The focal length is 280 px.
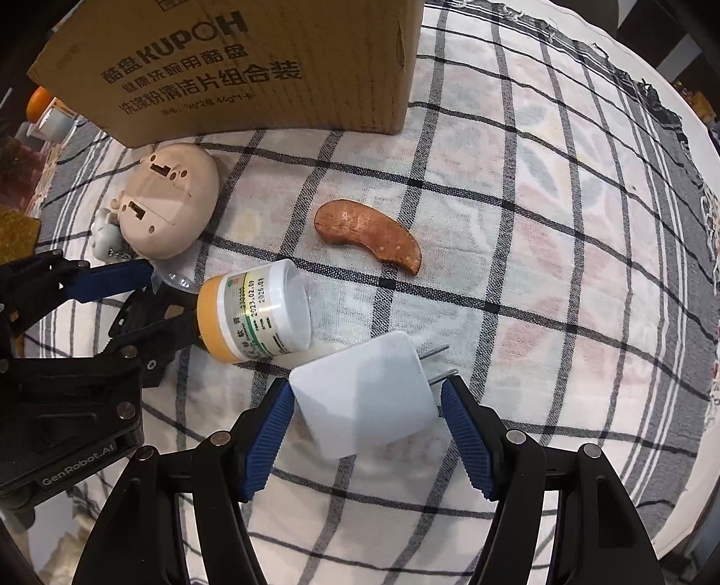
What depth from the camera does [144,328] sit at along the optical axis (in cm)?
9.4

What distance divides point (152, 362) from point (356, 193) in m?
0.130

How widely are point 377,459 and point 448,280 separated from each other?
9.7 cm

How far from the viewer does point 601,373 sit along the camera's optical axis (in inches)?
4.71

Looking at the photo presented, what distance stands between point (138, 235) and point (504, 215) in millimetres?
199

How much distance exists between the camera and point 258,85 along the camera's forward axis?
106 mm

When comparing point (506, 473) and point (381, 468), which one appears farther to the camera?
point (381, 468)

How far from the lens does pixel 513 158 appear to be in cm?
13.9

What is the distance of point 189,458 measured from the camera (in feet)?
0.202

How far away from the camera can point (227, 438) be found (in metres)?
0.069

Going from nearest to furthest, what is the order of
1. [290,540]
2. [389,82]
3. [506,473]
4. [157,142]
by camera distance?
[506,473] → [389,82] → [290,540] → [157,142]

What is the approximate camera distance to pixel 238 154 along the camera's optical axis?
0.151m

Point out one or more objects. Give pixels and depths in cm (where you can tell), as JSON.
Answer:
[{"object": "jar", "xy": [253, 314], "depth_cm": 9.8}, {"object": "white charger", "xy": [362, 396], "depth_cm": 10.8}, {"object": "box", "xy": [253, 63]}, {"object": "checked cloth", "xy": [545, 250], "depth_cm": 13.1}]

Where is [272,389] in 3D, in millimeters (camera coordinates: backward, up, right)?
(-103, -38, -35)

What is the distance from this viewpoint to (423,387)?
107 mm

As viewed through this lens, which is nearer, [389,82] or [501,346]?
[389,82]

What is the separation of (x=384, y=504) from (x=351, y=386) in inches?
3.13

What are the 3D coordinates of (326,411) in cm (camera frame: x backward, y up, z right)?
(-10.8, -4.9, -1.4)
